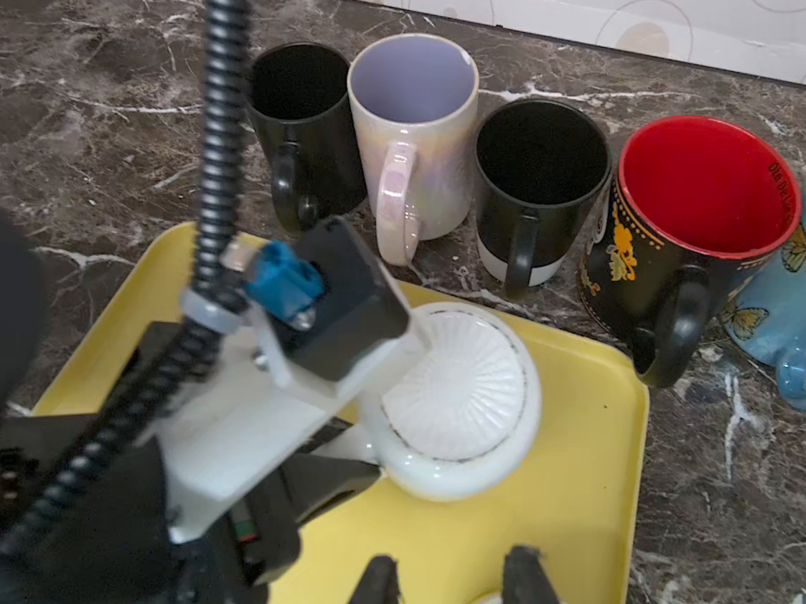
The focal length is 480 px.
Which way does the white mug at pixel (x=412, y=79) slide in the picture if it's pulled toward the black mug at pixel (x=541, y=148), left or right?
right
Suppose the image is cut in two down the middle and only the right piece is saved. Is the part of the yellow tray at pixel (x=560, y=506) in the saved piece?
yes
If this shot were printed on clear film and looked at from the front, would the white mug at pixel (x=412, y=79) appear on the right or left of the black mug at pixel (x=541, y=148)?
left
